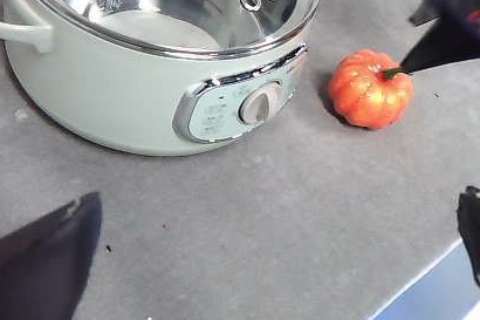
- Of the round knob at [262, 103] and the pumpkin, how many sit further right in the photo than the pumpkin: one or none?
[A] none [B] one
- [A]
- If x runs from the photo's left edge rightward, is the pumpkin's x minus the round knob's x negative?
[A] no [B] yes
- [A]
